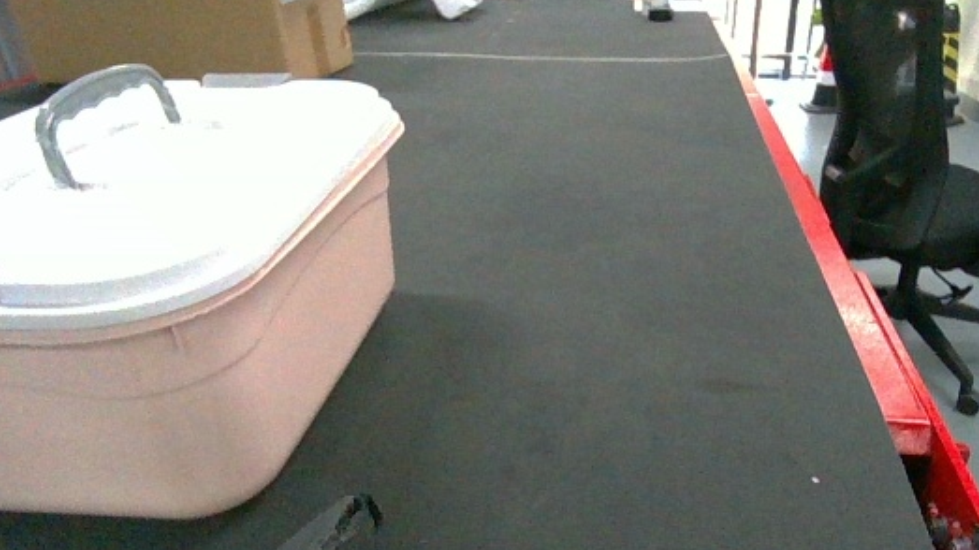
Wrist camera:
Q1. Is the grey handle positioned less than 9 inches from the arm's fingertips? Reply YES or NO.
A1. NO

